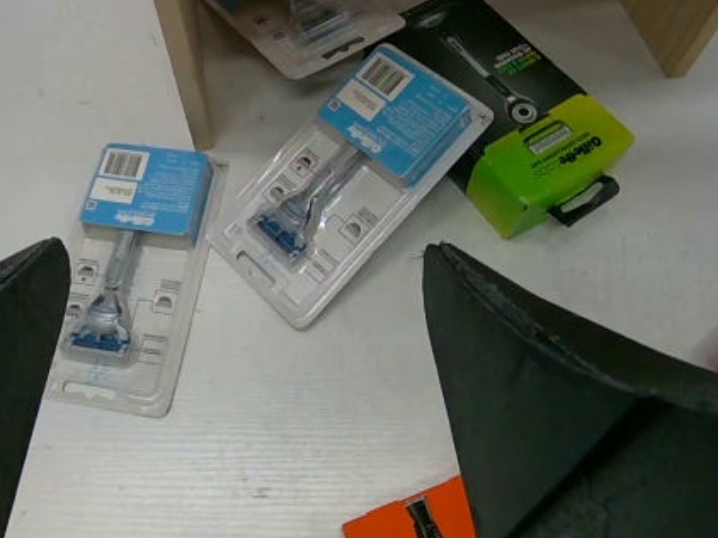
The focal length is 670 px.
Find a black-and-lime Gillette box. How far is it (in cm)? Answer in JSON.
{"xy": [552, 143], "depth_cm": 44.8}
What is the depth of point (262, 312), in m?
0.45
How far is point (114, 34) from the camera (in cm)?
60.3
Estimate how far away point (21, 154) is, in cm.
53.9
